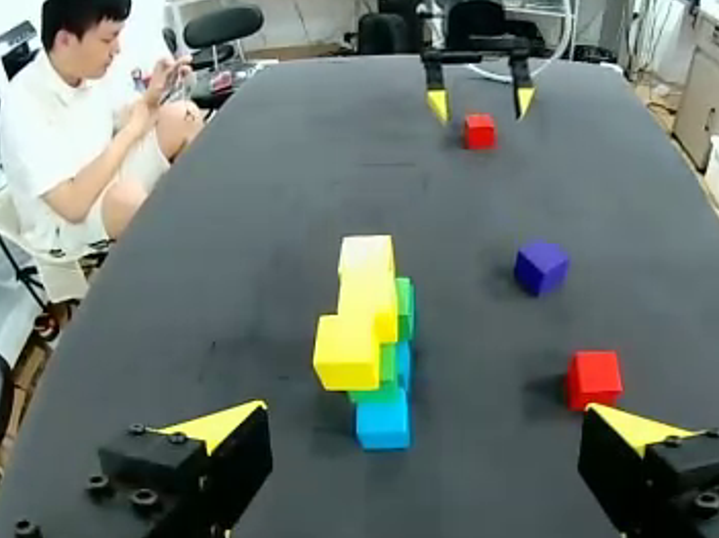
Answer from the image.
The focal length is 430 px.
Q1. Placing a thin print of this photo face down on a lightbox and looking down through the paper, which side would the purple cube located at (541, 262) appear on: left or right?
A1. Left

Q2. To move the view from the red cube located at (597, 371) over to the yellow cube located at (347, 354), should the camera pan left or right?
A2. Left

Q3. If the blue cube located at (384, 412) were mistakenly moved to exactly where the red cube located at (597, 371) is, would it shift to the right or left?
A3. Right

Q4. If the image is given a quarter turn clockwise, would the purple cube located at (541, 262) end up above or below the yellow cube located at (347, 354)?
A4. Below

